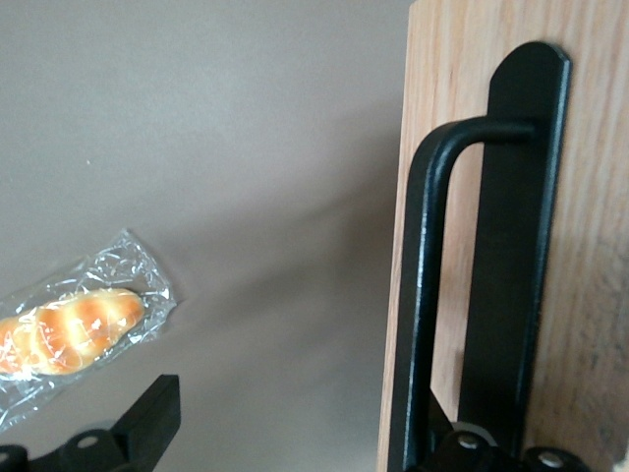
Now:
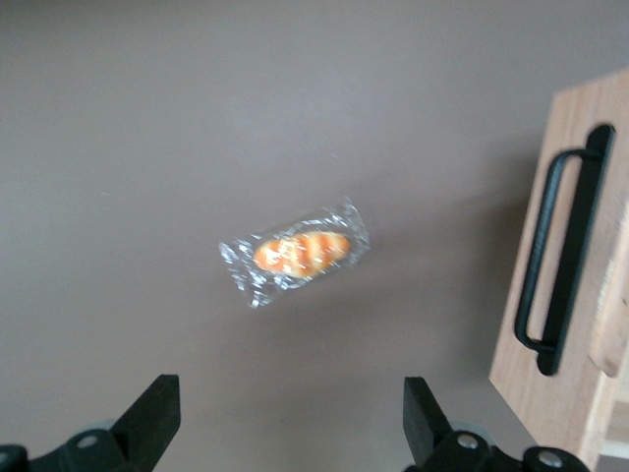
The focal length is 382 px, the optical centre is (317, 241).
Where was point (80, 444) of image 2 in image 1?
on the gripper
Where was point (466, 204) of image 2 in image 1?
[317, 214]
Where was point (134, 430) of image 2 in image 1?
on the gripper
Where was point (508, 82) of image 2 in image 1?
[351, 22]
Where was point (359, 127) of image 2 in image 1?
[120, 111]
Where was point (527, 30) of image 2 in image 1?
out of view
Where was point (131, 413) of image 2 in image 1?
on the gripper
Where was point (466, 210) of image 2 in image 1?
[318, 224]
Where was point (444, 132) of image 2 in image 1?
[266, 108]
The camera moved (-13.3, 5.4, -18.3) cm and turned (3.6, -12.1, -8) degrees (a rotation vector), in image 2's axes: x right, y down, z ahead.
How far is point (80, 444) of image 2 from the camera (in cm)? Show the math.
In image 1: it moves with the camera, so can't triangulate
Depth ≈ 9.9 cm
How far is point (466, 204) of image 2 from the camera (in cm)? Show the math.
In image 1: (317, 214)
Lens distortion: small
With the camera's turn undone = (317, 214) rotated by (-3.6, 12.1, 8) degrees = (401, 244)
Disparity in x = 401 - 466 = -65 px
Pixels from centre = 401 - 317 = 84 px
Depth = (focal length * move right - pixels from centre * move ahead) / disparity = (382 * (-13.3) - 84 * (-18.3)) / (-65) = (-5080.6 - (-1537.2)) / (-65) = -3543.4 / (-65) = 54.5 cm
